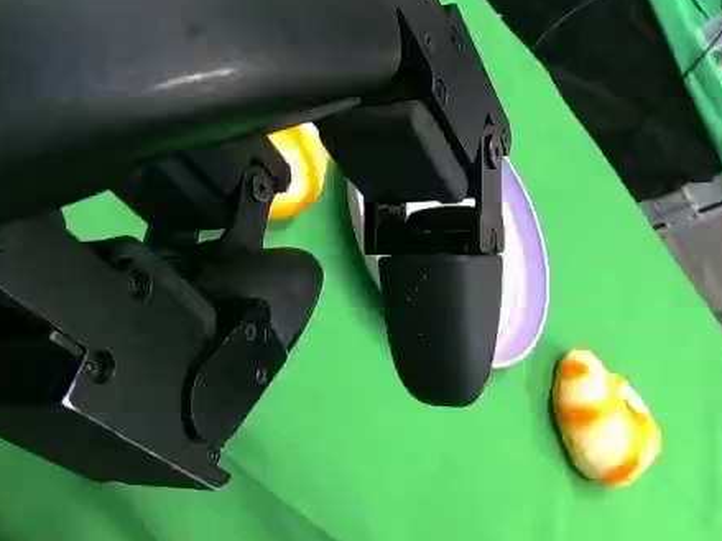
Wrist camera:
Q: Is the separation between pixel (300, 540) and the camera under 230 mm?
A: No
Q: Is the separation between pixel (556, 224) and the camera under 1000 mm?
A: Yes
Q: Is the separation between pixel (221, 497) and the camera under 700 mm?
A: Yes
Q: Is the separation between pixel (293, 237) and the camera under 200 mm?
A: No
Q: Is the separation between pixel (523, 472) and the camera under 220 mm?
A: No
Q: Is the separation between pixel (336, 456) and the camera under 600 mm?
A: Yes
